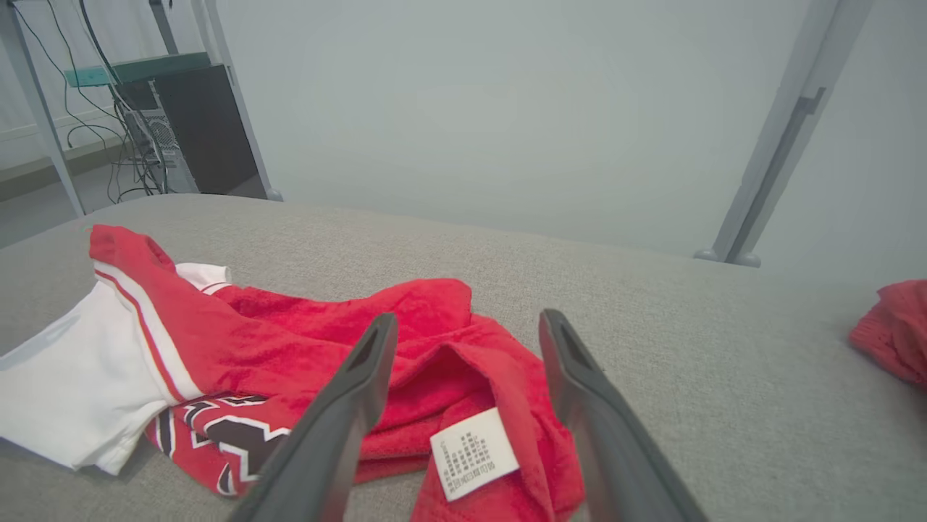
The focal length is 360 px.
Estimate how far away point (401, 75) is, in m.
0.622
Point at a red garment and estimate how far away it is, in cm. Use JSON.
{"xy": [256, 346], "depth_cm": 21.0}
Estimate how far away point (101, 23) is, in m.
1.962
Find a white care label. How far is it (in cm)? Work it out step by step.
Location: (471, 448)
Endpoints: (437, 469), (508, 439)
Span in pixels = sqrt((508 - 437)^2 + (469 - 439)^2) = 77 px
Physical span ≈ 3.1 cm
Distance from the camera = focal length * physical span / span in pixels = 360 * 3.1 / 77 = 14.5 cm
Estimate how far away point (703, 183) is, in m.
0.568
